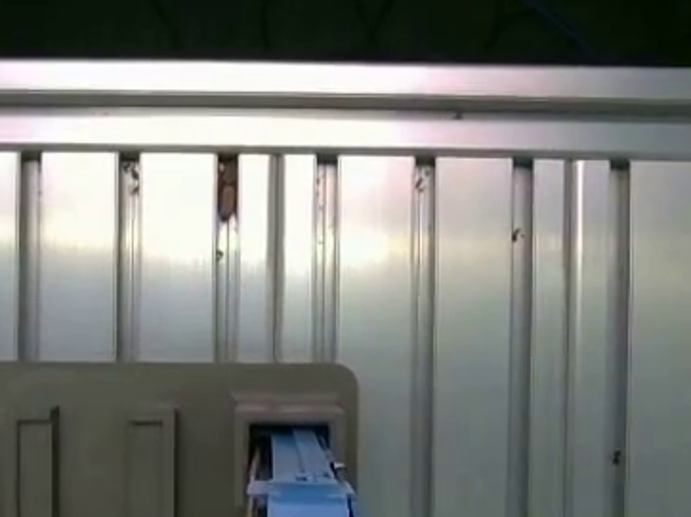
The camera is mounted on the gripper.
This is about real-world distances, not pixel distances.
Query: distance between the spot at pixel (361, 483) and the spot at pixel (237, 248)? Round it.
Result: About 0.11 m apart.
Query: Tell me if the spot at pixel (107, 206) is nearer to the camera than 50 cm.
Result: Yes
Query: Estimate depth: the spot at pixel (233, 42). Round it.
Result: Estimated at 1.16 m.
